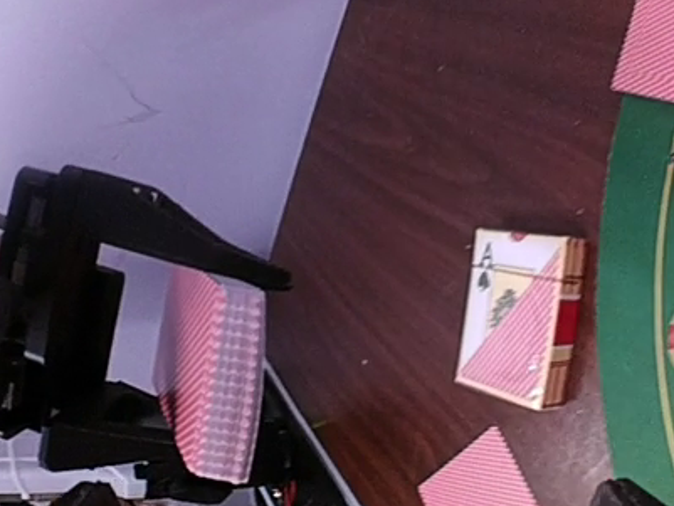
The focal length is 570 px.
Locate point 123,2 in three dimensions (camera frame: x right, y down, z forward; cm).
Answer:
(-20.3, -23.4, 47.6)

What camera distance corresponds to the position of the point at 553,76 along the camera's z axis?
0.305m

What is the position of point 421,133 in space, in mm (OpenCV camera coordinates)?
(61, -87, 406)

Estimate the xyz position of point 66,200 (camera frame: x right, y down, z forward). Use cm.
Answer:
(-9.1, -1.7, 17.7)

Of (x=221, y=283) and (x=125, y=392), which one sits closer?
(x=221, y=283)

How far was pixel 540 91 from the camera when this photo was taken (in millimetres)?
313

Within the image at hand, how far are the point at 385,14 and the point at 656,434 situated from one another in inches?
15.19

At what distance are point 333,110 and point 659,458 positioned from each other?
0.403 meters

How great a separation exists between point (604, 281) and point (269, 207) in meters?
0.429

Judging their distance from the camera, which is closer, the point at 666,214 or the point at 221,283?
the point at 221,283

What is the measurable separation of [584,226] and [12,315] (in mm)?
265

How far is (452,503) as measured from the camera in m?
0.343

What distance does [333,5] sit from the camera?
1.791ft

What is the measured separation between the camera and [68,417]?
0.611 feet

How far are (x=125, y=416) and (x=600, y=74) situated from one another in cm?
28.8

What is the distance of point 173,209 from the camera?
18.9 cm

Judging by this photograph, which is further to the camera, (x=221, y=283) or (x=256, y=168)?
(x=256, y=168)

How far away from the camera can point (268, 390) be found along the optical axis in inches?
22.33

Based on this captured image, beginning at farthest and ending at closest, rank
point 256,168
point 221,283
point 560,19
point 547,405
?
point 256,168
point 560,19
point 547,405
point 221,283

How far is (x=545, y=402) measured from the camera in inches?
10.84

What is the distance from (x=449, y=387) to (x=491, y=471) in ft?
0.207

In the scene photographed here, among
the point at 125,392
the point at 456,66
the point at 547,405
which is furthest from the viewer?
the point at 456,66

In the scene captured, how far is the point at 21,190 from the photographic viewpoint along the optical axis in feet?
0.576
